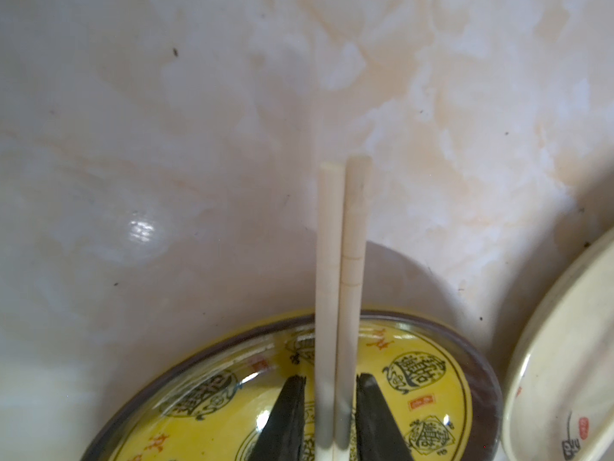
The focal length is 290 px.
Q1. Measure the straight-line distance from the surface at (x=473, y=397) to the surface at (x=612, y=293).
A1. 7.6 cm

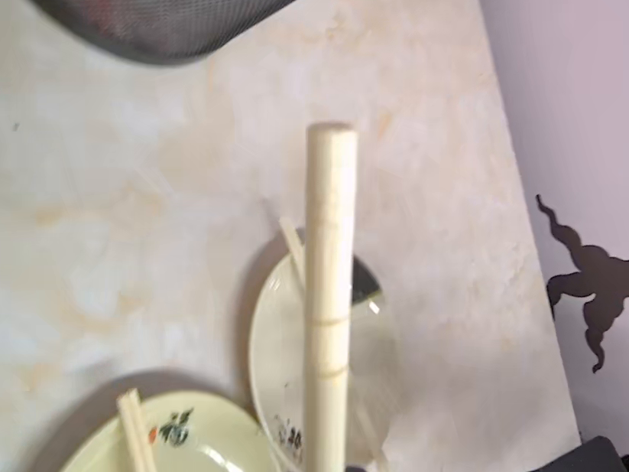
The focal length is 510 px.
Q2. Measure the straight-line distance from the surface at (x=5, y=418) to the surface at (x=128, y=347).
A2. 6.3 cm

